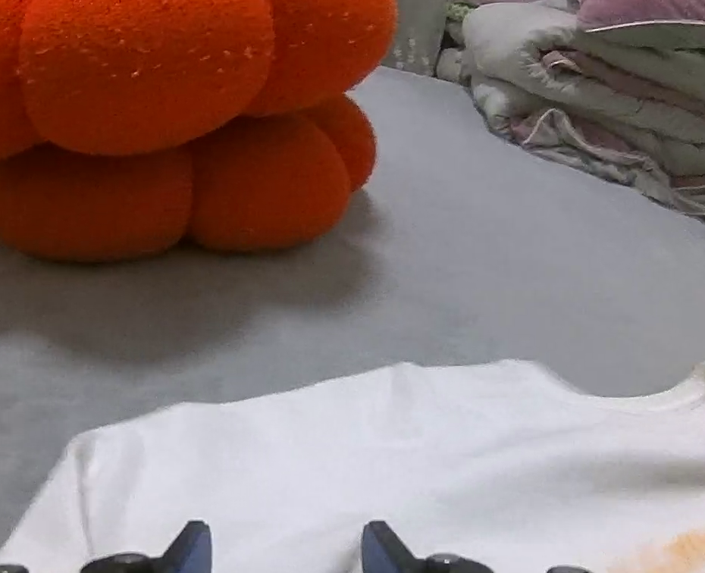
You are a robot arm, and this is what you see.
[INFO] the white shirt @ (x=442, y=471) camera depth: 224 mm.
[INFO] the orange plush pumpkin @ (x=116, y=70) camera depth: 242 mm.
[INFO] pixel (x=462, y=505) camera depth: 212 mm.
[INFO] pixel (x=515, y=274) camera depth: 467 mm.
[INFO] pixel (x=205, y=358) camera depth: 290 mm.
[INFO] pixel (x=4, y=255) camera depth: 331 mm.
